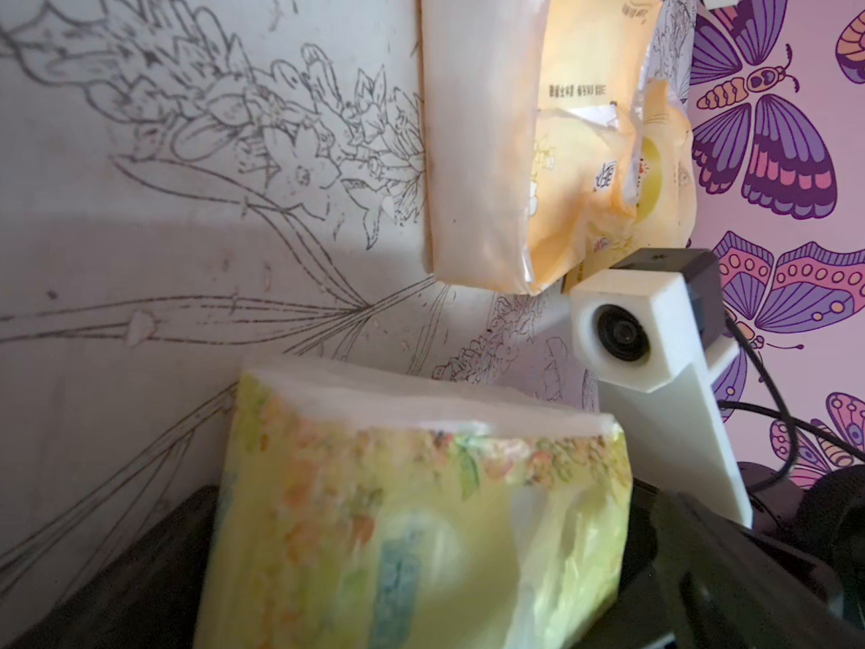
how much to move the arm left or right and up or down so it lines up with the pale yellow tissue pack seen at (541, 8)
23 mm right and 91 mm up in the gripper's frame.
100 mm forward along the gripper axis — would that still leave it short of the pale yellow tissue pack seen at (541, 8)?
No
